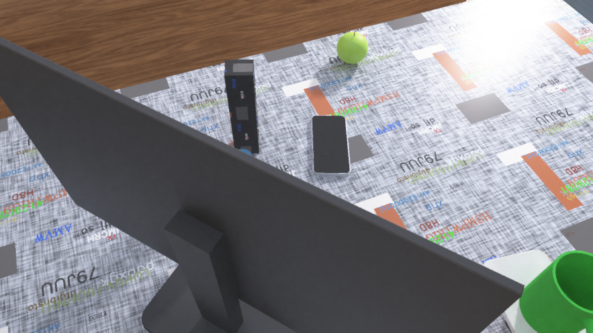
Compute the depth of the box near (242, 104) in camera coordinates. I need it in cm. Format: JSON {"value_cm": 76.3}
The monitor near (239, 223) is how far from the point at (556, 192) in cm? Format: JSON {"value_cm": 65.9}
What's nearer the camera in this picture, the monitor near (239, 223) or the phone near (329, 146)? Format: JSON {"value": "monitor"}
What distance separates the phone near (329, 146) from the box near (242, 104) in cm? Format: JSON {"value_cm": 19.9}
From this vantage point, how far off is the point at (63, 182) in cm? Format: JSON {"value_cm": 63.5}
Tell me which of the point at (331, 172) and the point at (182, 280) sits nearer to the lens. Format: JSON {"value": "point at (182, 280)"}
